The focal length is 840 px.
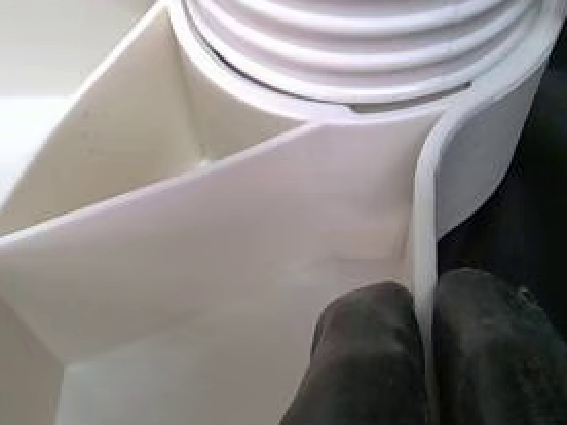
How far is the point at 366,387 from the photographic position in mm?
66

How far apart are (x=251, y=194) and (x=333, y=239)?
0.076 feet

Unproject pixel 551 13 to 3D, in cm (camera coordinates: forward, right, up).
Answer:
(13.1, 4.3, 3.2)

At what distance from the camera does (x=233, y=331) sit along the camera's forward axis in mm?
142

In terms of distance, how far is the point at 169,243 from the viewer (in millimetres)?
129

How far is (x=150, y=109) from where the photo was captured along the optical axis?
0.152 metres

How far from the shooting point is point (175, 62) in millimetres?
146

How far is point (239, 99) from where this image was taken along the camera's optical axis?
124mm

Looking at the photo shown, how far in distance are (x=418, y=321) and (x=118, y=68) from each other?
0.277 ft

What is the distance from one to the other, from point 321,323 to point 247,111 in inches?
1.92

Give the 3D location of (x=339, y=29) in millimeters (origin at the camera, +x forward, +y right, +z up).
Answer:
(103, 7, 22)

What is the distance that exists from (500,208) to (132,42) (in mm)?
71

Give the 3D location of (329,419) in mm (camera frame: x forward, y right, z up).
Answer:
(64, 4, -16)

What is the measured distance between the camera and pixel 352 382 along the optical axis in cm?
6.7

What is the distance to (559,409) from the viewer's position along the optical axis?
61 mm

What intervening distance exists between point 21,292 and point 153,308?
2.1 cm

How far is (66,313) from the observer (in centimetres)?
13.7

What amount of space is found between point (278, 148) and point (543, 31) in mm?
44
